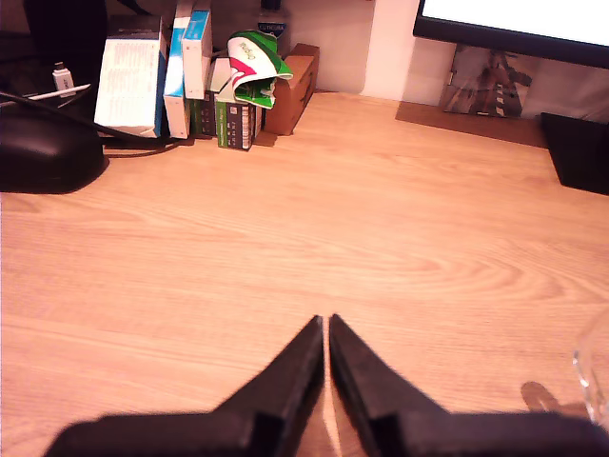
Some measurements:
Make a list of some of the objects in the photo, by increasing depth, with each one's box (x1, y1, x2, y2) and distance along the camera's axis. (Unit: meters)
- white and blue box: [182, 0, 212, 100]; 0.369 m
- white and blue box: [164, 0, 193, 139]; 0.390 m
- computer monitor: [413, 0, 609, 195]; 0.391 m
- white and blue box: [94, 15, 167, 137]; 0.400 m
- green and white packet: [227, 30, 293, 109]; 0.405 m
- white USB connector: [52, 62, 75, 97]; 0.419 m
- green and black box: [190, 58, 231, 138]; 0.422 m
- brown cardboard box: [264, 43, 320, 135]; 0.443 m
- black lamp base: [541, 113, 609, 195]; 0.500 m

